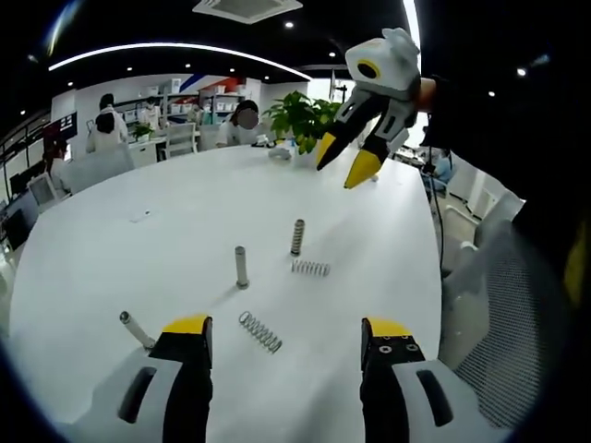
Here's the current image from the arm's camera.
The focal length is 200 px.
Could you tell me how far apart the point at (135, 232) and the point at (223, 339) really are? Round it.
Around 30 centimetres.
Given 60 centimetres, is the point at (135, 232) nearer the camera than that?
Yes
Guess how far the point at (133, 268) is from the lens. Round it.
Looks like 23 centimetres.
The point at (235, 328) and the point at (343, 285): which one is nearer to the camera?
The point at (235, 328) is closer.
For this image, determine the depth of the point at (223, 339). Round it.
Looks like 17 centimetres.
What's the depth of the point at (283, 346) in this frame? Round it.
Roughly 17 centimetres.
